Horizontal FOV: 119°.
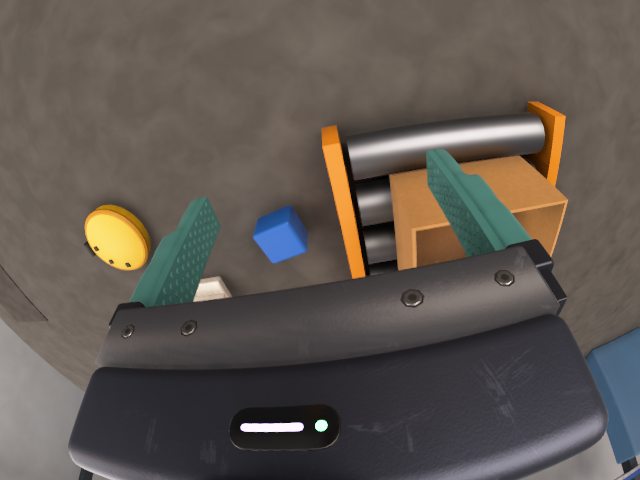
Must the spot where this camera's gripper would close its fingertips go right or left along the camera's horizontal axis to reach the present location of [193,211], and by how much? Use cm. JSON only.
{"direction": "left", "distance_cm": 6.0}

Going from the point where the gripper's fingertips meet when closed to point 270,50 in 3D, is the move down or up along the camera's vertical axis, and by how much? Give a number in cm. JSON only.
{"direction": "up", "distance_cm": 16.1}

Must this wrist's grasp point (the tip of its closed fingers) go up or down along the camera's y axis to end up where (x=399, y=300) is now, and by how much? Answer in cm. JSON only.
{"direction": "down", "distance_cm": 3.7}

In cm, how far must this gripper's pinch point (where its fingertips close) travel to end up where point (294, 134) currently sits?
19.2

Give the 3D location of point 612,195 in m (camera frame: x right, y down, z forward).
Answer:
(0.498, -0.076, 0.355)

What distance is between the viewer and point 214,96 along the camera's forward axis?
0.289m

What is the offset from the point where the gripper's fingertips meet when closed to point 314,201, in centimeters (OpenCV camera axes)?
(-0.5, -2.1, 22.2)

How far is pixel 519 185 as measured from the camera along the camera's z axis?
9.33 inches

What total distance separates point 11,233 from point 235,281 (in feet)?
1.610

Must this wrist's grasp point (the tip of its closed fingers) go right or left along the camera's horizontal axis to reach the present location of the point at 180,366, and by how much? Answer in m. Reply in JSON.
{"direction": "left", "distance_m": 0.028}

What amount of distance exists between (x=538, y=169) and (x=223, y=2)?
1.281 ft

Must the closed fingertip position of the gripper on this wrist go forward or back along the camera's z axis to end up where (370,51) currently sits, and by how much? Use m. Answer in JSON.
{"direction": "forward", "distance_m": 0.112}

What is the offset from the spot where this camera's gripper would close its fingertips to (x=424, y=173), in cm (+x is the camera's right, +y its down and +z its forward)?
(10.4, -4.0, 13.4)

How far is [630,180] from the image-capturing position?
334 mm

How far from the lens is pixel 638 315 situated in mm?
625

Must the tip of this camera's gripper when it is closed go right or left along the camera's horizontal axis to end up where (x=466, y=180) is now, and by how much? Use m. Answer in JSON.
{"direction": "right", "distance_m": 0.058}

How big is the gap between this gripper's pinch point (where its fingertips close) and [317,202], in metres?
0.224

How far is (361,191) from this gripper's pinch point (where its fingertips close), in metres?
0.184

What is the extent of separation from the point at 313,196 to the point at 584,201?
16.99 inches

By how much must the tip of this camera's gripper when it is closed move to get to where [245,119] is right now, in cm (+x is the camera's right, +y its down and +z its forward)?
(-7.8, -10.3, 15.6)
